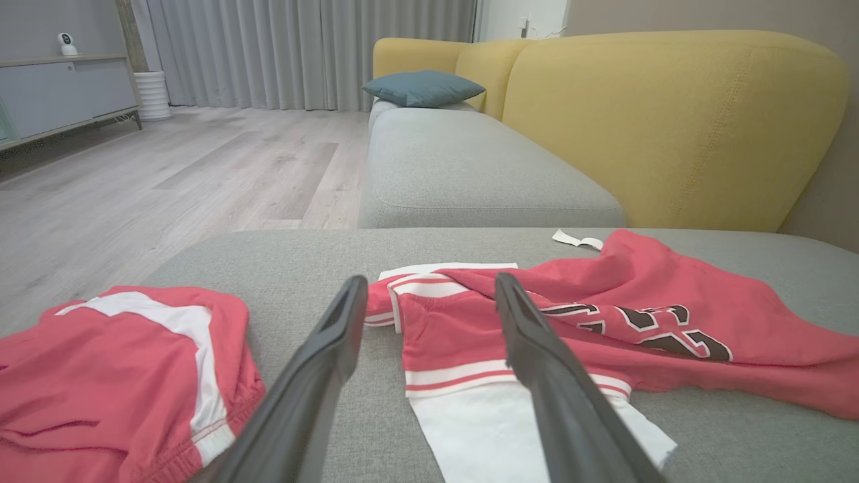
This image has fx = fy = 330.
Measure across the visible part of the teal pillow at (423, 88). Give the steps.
True size ≈ 64.5 cm
Edge pixels: (363, 88), (484, 88)
Apparent size = 484 - 363 = 121 px
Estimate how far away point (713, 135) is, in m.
0.566
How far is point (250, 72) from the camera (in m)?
3.167
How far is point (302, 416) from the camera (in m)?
0.062
